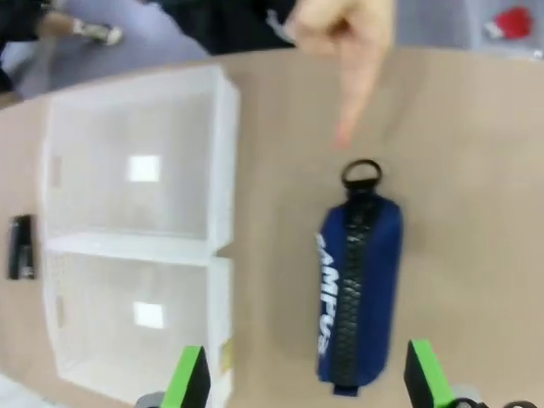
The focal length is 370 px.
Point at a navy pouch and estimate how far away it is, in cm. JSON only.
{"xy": [361, 236], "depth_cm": 32.9}
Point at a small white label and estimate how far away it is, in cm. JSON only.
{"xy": [149, 314], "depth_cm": 49.6}
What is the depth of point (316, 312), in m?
0.444
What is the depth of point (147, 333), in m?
0.501
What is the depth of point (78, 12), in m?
1.443
